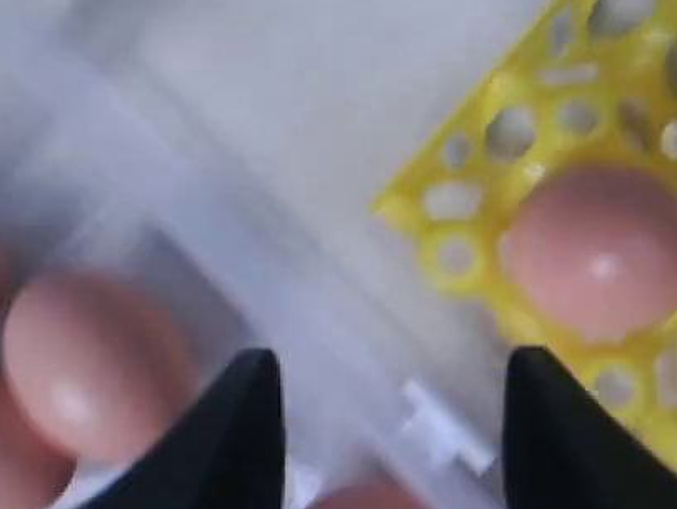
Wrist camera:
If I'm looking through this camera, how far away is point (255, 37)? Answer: ~25.8 cm
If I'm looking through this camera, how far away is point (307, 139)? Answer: ~25.3 cm
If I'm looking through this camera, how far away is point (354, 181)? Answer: ~25.0 cm
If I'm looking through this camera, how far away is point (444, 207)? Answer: ~22.5 cm
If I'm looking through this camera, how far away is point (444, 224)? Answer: ~21.3 cm
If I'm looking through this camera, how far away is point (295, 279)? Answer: ~25.2 cm
